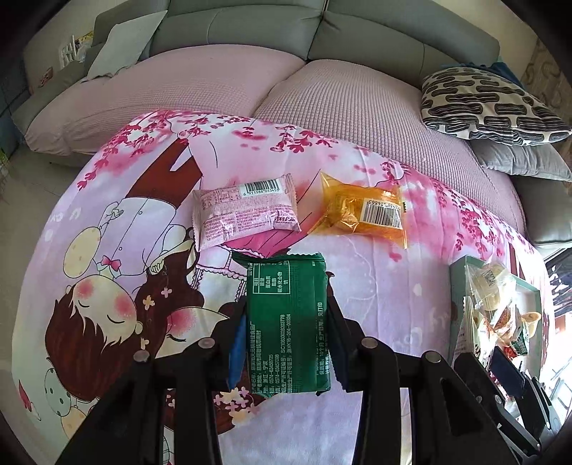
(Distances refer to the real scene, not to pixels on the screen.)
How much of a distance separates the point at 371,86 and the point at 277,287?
22.54 inches

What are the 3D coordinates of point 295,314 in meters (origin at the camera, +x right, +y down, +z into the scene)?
(0.005, 0.032, 0.098)

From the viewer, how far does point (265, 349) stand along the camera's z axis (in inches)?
3.63

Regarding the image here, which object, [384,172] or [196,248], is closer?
[196,248]

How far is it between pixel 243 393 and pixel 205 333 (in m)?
0.061

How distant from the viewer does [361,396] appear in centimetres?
15.4

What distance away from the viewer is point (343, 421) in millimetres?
143

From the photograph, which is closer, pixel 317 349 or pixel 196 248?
pixel 317 349

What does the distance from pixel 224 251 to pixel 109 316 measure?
0.138 meters

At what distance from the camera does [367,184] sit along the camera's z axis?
258 millimetres

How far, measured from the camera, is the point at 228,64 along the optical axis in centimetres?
44.4

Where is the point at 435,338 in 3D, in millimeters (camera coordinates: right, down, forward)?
(162, 99, 180)

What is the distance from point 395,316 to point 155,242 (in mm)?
246

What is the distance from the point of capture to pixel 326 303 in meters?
0.102

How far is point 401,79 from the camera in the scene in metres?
0.533

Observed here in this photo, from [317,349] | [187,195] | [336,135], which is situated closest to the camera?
[317,349]

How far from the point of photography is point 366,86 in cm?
41.2
